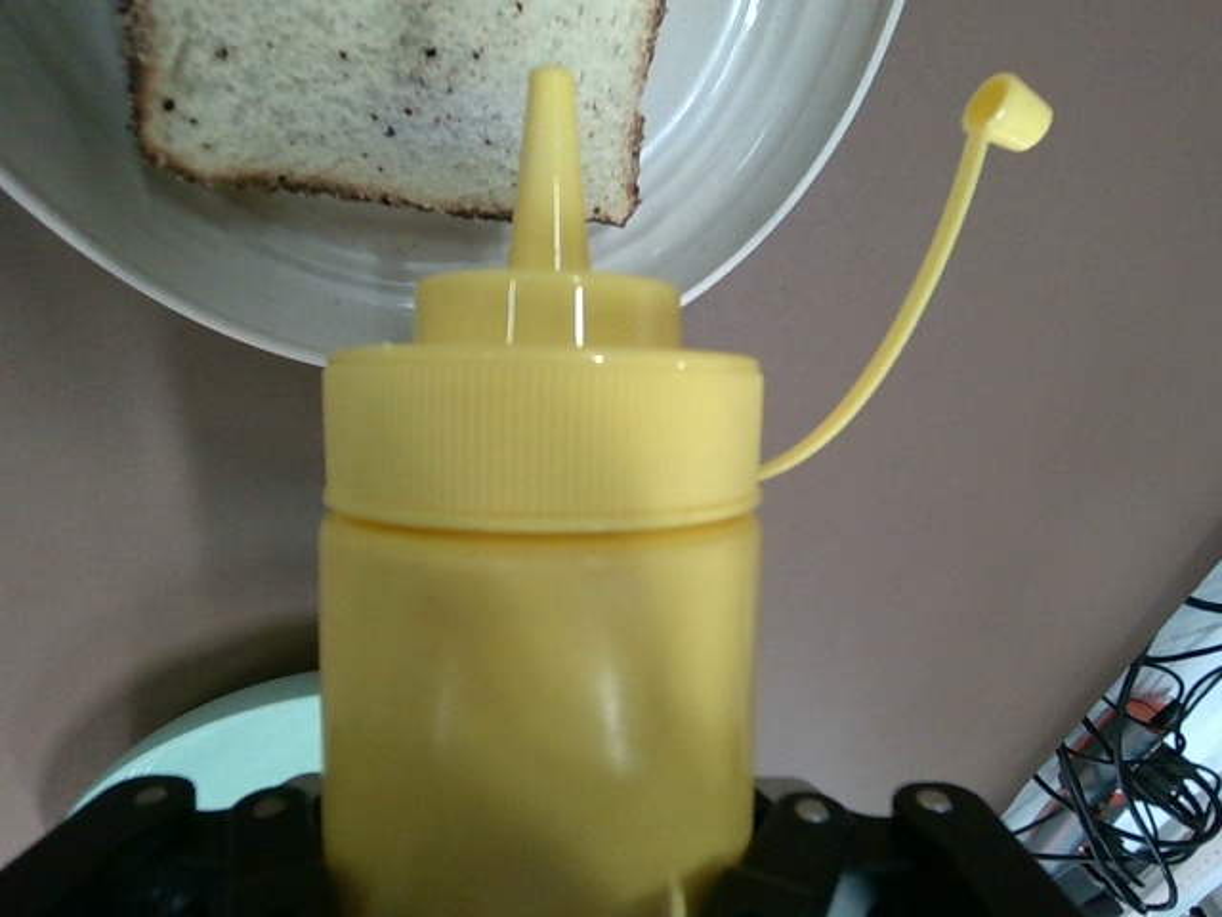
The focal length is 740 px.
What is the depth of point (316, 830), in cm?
10.1
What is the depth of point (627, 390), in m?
0.072
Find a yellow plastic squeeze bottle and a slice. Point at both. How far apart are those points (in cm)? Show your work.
Yellow plastic squeeze bottle: at (541, 558), depth: about 7.1 cm
Slice: at (371, 100), depth: about 15.6 cm
Gap across the image: about 9.7 cm
Depth gap = 15.6 - 7.1 = 8.5 cm
Total distance = sqrt(gap across the image^2 + depth gap^2) = sqrt(9.7^2 + 8.5^2) = 12.9 cm
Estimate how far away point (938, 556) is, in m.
0.356
